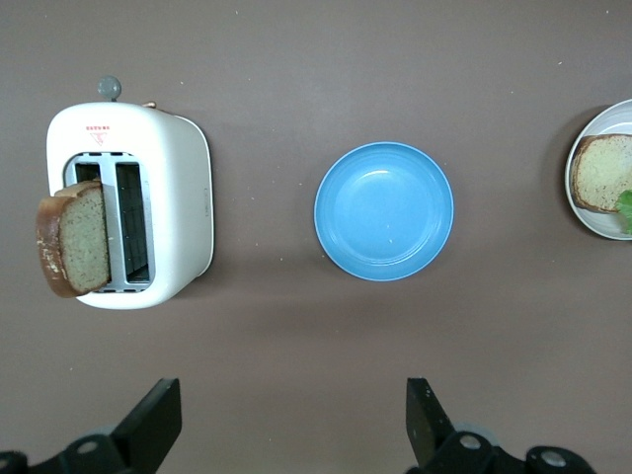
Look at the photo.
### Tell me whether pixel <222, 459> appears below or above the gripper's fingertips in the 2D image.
below

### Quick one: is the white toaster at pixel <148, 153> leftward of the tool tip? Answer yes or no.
yes

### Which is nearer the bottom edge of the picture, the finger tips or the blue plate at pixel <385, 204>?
the finger tips

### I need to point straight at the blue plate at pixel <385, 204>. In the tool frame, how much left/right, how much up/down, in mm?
right 106, up 80

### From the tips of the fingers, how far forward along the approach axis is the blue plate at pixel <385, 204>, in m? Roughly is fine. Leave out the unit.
0.40

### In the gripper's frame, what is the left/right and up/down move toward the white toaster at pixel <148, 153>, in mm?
left 165, up 132

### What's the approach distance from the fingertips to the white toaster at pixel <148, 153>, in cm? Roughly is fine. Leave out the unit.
24

